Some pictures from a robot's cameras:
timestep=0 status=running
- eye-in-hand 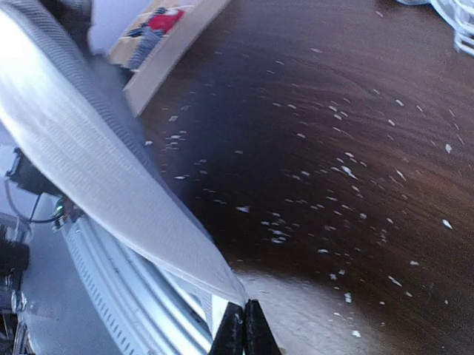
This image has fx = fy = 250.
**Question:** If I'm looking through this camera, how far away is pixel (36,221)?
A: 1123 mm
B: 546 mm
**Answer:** B

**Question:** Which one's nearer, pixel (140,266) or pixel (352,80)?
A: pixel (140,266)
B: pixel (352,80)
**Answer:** B

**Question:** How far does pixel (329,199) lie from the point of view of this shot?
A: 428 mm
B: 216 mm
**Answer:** B

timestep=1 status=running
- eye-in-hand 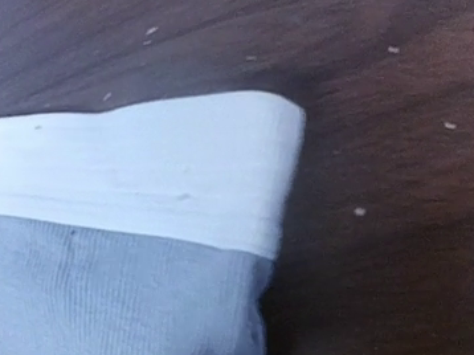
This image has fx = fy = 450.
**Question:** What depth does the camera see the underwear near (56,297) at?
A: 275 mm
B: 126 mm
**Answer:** B

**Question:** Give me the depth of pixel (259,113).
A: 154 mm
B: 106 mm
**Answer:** B

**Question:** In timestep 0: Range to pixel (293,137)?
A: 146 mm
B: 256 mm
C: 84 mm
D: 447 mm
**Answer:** B

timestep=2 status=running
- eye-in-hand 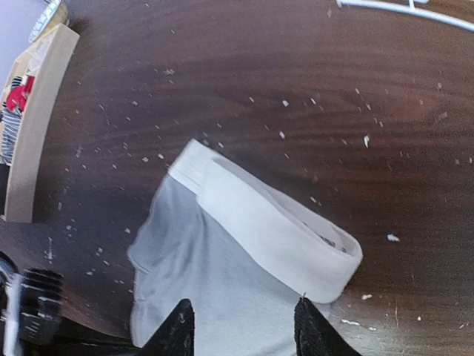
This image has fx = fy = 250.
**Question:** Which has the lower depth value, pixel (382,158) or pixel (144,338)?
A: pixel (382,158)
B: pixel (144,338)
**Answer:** A

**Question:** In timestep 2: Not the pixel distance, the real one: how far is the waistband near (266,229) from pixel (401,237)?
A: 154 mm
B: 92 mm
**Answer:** B

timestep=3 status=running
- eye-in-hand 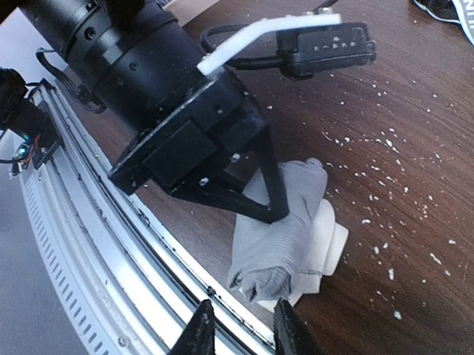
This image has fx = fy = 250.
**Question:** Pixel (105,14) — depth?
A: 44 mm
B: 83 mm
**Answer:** B

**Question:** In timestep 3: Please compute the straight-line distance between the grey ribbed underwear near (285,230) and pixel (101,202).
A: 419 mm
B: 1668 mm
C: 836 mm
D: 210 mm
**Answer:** D

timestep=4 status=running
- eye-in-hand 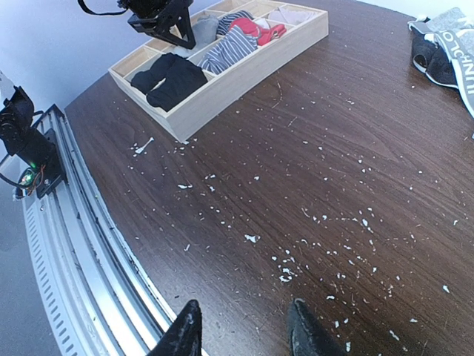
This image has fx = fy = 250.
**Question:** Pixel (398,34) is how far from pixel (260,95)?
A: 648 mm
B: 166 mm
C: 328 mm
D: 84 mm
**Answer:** C

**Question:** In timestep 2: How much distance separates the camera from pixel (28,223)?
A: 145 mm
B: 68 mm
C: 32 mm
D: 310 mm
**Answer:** D

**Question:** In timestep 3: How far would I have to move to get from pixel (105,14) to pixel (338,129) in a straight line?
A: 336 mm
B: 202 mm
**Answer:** B

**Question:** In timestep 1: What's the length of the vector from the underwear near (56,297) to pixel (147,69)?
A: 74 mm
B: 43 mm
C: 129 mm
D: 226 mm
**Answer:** A

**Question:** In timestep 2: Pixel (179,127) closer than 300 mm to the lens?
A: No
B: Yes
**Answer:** B

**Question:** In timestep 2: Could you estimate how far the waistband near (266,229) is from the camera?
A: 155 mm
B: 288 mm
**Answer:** A

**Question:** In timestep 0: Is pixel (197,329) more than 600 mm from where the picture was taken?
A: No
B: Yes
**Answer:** A

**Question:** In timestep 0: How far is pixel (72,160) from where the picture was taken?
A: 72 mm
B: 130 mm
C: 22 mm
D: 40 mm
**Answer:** A

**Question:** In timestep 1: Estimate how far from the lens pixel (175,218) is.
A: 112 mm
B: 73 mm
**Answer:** A

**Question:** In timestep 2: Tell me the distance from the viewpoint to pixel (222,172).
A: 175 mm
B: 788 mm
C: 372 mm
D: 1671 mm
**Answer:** A

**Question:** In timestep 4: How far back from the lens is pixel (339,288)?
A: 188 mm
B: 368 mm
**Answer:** A

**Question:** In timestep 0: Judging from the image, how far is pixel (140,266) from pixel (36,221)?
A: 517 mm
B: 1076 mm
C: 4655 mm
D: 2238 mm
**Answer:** A

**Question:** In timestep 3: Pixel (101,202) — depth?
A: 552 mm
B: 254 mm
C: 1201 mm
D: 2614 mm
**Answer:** B

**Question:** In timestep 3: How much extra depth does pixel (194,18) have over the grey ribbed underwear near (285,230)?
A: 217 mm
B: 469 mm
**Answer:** A

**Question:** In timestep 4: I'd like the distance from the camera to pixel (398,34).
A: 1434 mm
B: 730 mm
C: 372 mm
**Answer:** C

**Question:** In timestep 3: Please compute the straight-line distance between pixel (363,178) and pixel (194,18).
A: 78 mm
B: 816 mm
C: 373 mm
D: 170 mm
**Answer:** C

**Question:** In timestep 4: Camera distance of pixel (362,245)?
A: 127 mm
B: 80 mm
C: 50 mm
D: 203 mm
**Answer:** D

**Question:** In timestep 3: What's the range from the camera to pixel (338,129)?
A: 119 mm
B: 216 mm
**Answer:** B

